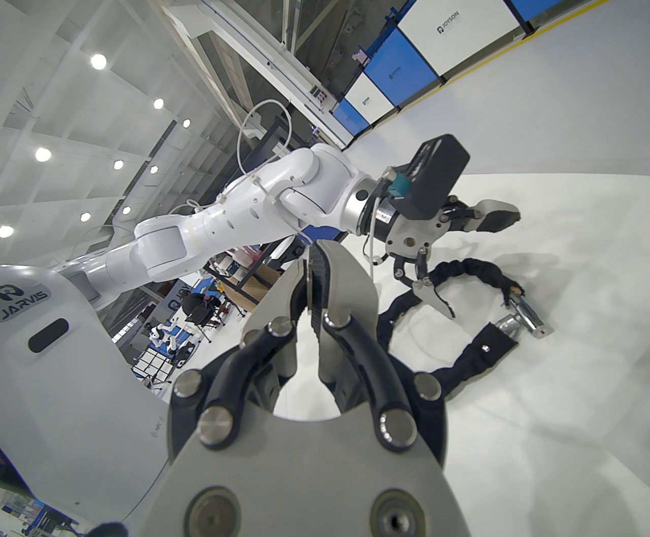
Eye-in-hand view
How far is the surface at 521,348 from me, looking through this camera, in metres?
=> around 0.241m
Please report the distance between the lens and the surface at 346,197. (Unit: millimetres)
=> around 296mm
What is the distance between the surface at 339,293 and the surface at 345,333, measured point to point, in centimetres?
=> around 1.9cm
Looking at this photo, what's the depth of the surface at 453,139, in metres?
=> around 0.186m
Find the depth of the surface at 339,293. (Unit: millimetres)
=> around 97mm
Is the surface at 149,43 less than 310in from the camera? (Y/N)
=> Y
